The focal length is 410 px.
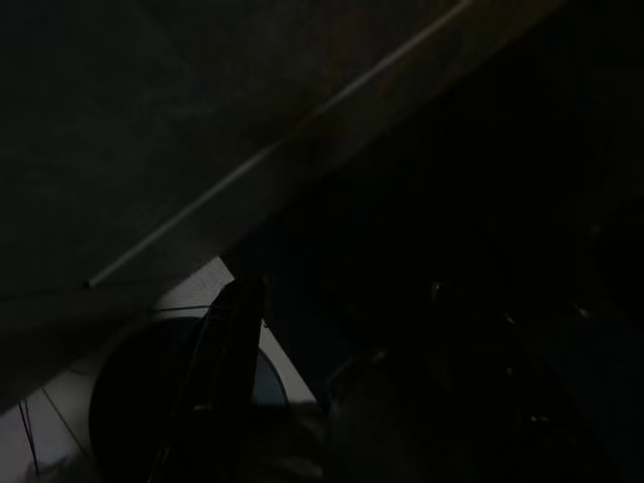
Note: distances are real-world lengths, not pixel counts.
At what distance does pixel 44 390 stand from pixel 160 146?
0.662 meters

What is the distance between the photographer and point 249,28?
0.154 m

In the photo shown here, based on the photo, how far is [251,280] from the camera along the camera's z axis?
10.8 cm

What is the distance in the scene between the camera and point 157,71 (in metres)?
0.141

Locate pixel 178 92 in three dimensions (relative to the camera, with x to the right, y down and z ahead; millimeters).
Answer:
(-58, -59, 159)

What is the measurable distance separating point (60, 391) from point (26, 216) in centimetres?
62.0

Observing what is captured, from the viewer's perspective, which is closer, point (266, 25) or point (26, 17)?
point (26, 17)

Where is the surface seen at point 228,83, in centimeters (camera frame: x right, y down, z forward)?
(-4.2, -6.9, 17.7)

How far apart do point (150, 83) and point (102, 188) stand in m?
0.065

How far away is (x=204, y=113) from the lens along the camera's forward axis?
0.607 ft

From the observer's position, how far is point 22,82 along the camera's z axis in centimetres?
11.1

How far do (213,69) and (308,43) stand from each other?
0.179 ft

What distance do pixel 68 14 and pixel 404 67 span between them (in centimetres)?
27.2

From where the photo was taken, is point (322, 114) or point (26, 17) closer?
point (26, 17)

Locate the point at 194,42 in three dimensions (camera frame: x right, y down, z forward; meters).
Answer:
(-0.046, -0.070, 0.141)

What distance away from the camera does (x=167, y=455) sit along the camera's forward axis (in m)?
0.062

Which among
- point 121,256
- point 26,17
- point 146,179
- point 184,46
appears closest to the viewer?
point 26,17

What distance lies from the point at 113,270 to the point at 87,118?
0.175m

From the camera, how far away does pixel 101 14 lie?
0.359ft

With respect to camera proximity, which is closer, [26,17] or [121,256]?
[26,17]

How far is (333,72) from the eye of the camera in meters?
0.241

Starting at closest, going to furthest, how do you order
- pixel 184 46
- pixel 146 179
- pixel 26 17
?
pixel 26 17 → pixel 184 46 → pixel 146 179

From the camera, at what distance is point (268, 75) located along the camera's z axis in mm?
194
